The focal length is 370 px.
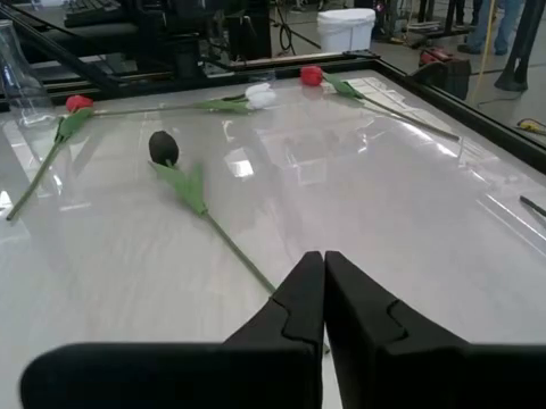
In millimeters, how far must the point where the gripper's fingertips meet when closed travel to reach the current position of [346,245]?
202

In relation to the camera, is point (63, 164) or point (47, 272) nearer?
point (47, 272)

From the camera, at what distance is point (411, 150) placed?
433mm

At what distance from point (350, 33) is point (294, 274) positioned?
10.082 feet

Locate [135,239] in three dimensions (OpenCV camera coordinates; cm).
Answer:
(-12.1, 3.1, 33.1)

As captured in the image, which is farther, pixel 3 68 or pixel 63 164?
pixel 3 68

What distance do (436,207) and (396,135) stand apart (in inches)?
6.25

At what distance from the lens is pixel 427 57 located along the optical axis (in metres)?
2.594

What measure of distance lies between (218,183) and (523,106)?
9.956 feet

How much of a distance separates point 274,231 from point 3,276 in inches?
8.74

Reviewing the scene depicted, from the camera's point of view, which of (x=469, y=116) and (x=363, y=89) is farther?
(x=363, y=89)

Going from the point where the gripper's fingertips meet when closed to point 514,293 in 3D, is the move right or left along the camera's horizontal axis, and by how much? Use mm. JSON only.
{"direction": "right", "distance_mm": 157}

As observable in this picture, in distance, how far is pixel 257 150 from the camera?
45.6 cm

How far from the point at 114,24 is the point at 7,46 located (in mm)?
507

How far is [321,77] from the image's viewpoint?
2.137ft

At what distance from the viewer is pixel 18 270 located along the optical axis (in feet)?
1.009

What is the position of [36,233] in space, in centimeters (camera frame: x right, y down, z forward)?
(-21.8, 2.7, 34.8)

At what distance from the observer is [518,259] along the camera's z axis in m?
0.279

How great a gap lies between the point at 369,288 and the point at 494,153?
0.421 m

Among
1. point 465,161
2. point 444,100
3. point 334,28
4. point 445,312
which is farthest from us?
point 334,28

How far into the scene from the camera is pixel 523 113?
8.348 ft

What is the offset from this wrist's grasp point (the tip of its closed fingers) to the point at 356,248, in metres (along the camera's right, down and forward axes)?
(0.054, 0.017, 0.194)

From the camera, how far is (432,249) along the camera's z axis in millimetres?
295

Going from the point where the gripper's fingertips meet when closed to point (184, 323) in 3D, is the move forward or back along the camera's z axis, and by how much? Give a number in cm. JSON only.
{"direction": "forward", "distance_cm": 14.5}

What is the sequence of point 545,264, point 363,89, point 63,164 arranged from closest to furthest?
1. point 545,264
2. point 63,164
3. point 363,89

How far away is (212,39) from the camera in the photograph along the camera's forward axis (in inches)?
26.79

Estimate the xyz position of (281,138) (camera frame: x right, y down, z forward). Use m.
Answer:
(0.012, -0.087, 0.482)
